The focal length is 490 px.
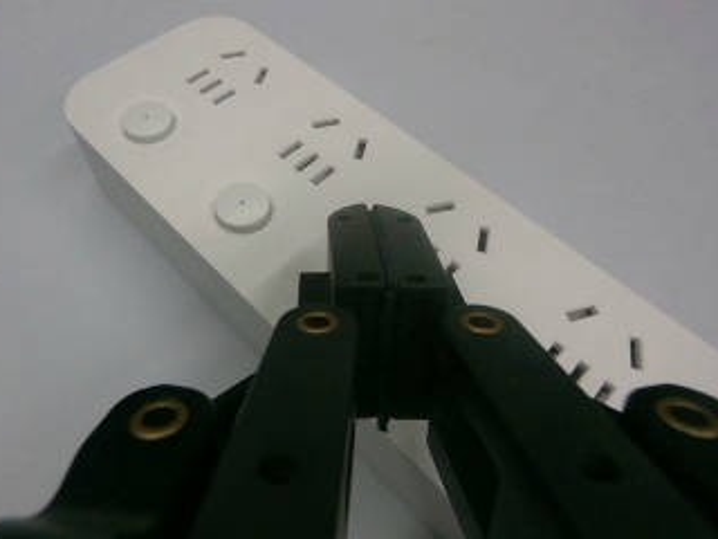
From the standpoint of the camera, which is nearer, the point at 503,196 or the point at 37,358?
the point at 37,358

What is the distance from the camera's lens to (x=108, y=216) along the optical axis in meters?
0.157

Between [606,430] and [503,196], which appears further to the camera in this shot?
[503,196]

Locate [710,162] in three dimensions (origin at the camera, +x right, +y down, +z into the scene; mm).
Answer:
(133, -40, 190)

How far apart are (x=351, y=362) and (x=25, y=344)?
11.6cm

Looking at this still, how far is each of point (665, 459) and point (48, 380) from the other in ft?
0.461

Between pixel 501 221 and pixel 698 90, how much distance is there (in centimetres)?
14.9

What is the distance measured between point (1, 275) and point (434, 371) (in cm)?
13.9

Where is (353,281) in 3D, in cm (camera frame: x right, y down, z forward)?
(-0.1, 0.2, 8.1)

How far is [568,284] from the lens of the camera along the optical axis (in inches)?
4.73

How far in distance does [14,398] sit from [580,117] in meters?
0.218

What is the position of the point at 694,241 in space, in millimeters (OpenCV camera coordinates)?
(113, -10, 170)

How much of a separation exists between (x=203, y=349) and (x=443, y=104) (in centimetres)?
13.4

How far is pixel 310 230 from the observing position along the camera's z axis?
0.404 ft

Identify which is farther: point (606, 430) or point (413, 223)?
point (413, 223)

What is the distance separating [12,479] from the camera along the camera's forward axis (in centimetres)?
11.5

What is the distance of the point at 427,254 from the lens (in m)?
0.090

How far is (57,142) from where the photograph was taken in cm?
17.2

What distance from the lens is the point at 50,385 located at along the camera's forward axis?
12.8 cm

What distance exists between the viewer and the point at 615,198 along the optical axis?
0.582ft

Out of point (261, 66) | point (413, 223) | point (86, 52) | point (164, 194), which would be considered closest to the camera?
point (413, 223)

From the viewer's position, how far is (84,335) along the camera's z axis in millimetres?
136

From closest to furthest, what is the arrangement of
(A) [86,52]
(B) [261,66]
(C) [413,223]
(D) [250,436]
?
(D) [250,436]
(C) [413,223]
(B) [261,66]
(A) [86,52]
